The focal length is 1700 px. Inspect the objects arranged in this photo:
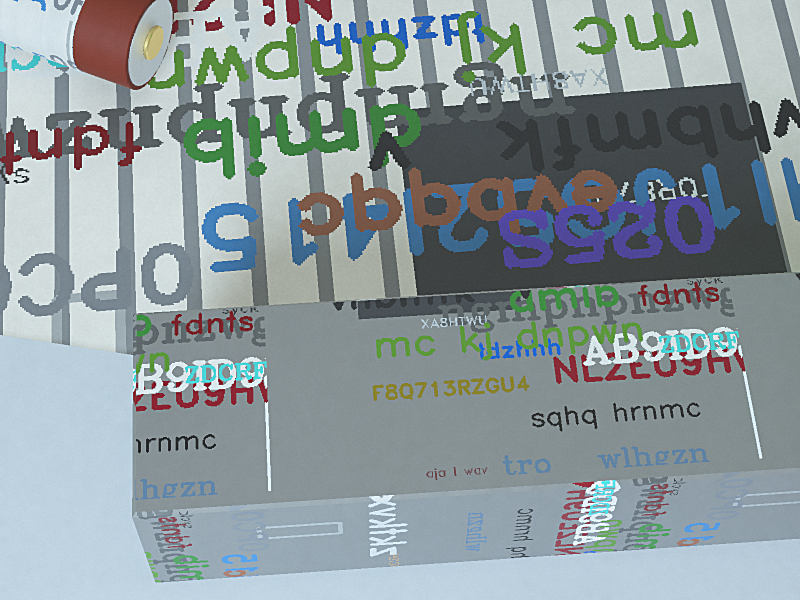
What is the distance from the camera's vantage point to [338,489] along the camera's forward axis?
0.344m

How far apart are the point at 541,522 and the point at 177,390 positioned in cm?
8.2

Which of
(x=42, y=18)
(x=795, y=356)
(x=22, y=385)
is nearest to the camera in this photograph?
(x=795, y=356)

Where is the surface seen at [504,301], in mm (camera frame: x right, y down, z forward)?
(22, 0, 366)

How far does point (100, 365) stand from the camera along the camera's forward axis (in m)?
0.402

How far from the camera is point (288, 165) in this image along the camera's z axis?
0.431m

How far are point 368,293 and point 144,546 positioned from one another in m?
0.090

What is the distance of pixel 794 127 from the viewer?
43.7 cm

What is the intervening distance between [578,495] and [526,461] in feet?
0.043

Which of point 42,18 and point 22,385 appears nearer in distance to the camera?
point 22,385

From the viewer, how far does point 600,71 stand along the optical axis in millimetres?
445

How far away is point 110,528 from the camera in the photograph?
382 millimetres

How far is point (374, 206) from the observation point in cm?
42.5

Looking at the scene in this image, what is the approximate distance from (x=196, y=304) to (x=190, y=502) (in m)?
0.079

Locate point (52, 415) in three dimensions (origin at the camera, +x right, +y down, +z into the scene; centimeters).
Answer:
(-8.1, 2.7, 39.6)

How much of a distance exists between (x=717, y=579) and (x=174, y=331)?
0.131m

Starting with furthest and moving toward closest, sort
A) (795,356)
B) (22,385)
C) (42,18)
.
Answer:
(42,18)
(22,385)
(795,356)

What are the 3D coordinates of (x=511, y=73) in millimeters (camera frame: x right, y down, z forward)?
(29, -59, 445)

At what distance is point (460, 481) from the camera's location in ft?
1.132

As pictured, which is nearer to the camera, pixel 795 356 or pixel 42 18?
pixel 795 356

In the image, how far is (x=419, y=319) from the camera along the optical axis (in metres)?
0.363

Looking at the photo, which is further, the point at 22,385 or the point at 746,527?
the point at 22,385

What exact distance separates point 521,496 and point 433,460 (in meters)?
0.019
